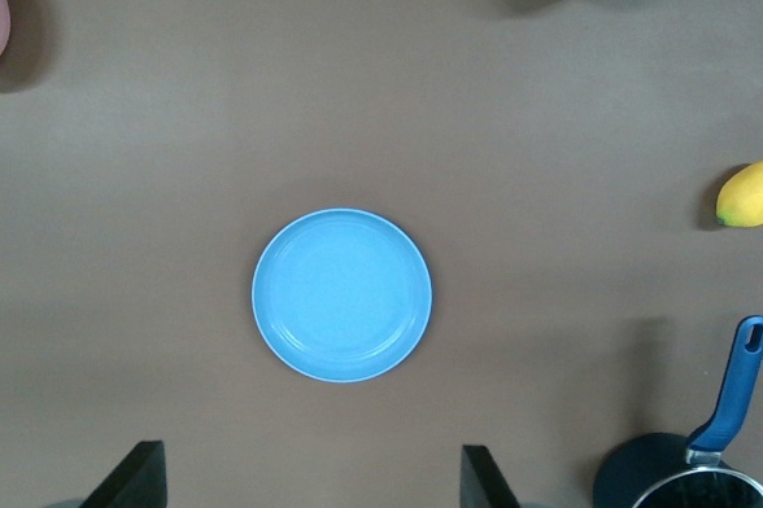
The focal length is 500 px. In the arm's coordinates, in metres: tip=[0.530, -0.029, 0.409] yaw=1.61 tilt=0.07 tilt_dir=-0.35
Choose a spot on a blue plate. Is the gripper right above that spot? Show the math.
Blue plate: pixel (340, 281)
Where the gripper would land: (347, 262)
Gap right in the picture ≈ -0.008 m
Gap up in the picture ≈ -0.022 m
Picture right, in the arm's axes = (cos(yaw), sin(yaw)) = (cos(1.61), sin(1.61)) = (-0.039, 0.999)
Picture up, in the arm's axes = (-sin(yaw), cos(yaw)) = (-0.999, -0.039)
Move = gap right × picture right + gap up × picture up = -0.008 × (-0.039, 0.999) + (-0.022) × (-0.999, -0.039) = (0.022, -0.007) m
Target = tip + move = (0.530, -0.029) + (0.022, -0.007) = (0.552, -0.036) m
Distance to move = √(0.022² + (-0.007)²) = 0.023 m
Lined up (within 0.02 m)? 0.023 ≥ 0.02, so no
